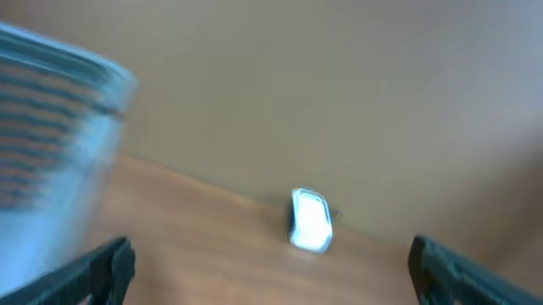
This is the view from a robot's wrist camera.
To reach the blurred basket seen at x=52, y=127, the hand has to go left.
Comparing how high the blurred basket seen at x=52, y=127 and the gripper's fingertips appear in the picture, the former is higher.
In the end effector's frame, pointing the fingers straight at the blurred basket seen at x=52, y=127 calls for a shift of 288 mm to the left and 54 mm down.
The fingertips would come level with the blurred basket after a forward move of 264 mm.
